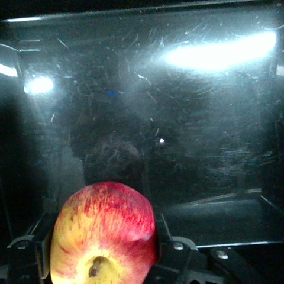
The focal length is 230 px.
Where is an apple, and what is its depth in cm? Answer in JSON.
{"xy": [104, 233], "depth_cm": 12.2}
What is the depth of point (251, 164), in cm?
20.4
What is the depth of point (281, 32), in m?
0.177
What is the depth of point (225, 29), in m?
0.177
